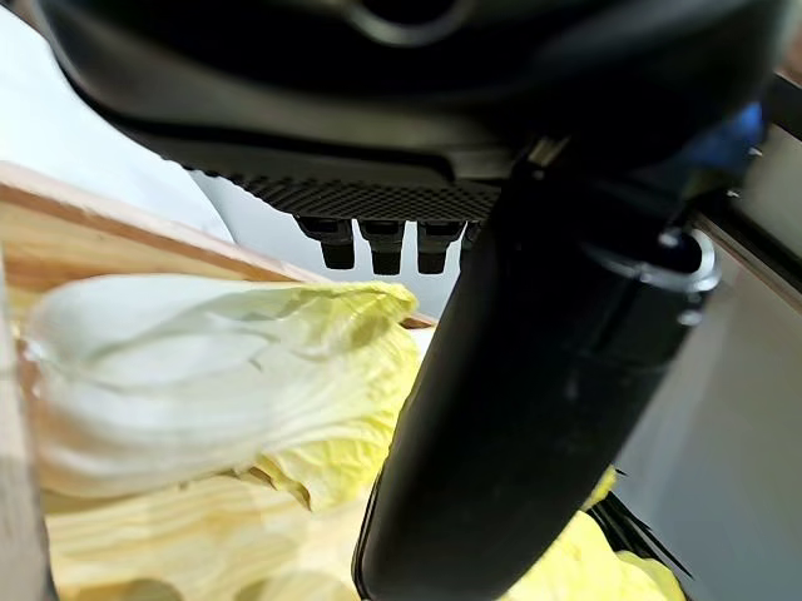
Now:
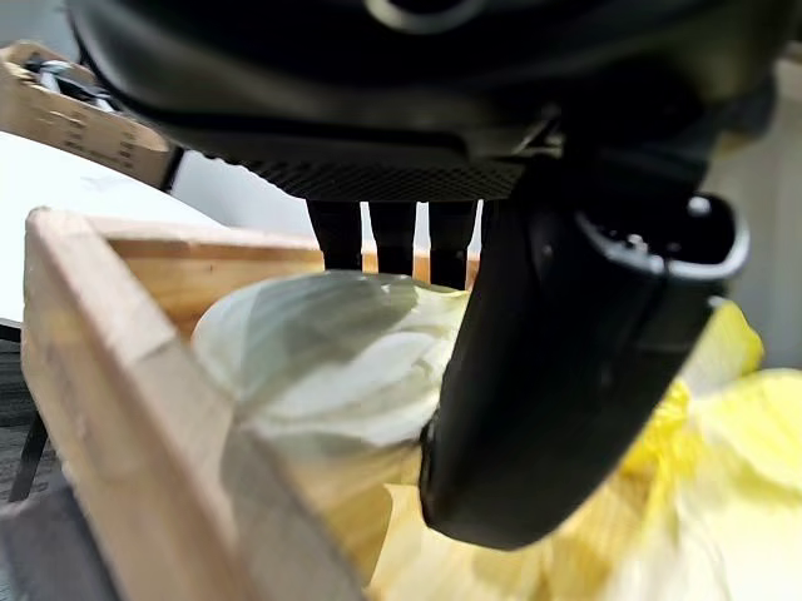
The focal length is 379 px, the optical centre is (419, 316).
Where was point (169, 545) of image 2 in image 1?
out of view
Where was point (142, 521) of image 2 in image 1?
out of view
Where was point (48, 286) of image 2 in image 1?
out of view
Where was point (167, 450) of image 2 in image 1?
out of view
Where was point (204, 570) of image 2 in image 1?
out of view
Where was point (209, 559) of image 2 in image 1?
out of view
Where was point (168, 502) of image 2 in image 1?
out of view
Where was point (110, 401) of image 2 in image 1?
out of view
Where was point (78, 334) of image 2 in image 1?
out of view
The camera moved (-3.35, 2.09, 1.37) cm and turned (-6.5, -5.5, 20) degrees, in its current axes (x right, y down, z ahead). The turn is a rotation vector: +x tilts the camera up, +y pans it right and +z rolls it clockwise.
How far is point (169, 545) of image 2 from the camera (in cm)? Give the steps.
Match in image 1: out of view, so can't triangulate
Depth ≈ 8.8 cm
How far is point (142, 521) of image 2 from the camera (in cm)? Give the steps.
Match in image 1: out of view, so can't triangulate
Depth ≈ 9.5 cm
